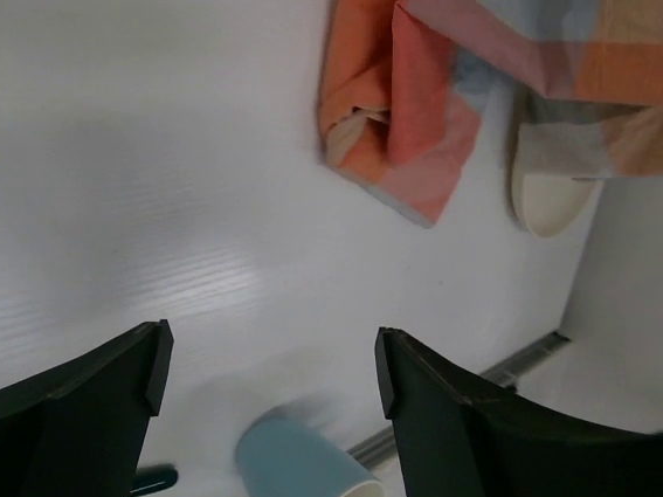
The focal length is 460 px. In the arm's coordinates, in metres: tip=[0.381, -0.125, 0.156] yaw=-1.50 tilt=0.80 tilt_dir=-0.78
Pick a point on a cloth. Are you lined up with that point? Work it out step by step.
Cloth: at (412, 64)
Going straight down, the gripper lands at: (123, 238)
Offset right in the image ≈ 0.178 m
Offset up in the image ≈ 0.091 m
Image right, in the arm's axes = (cos(yaw), sin(yaw)) = (cos(-1.50), sin(-1.50)) = (0.071, -0.997)
Image up, in the arm's axes = (-sin(yaw), cos(yaw)) = (0.997, 0.071)
Move = offset right × image right + offset up × image up = 0.178 × (0.071, -0.997) + 0.091 × (0.997, 0.071) = (0.103, -0.171) m
New position = tip + move = (0.381, -0.125) + (0.103, -0.171) = (0.484, -0.296) m
Length of the move = √(0.103² + (-0.171)²) = 0.200 m
Lined up (within 0.02 m)? 0.200 ≥ 0.02, so no
